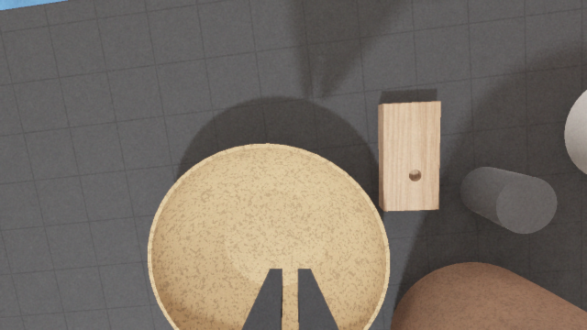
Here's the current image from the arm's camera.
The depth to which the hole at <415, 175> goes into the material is 0.2 inches.
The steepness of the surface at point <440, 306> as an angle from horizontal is 85°.
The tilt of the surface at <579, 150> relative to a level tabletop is 90°.
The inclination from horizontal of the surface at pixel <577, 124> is 90°.
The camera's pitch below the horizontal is 82°.
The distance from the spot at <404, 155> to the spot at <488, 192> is 1.8 inches.
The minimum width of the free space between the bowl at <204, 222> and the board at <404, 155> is 0.6 inches.
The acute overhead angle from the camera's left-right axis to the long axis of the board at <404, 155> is 88°.
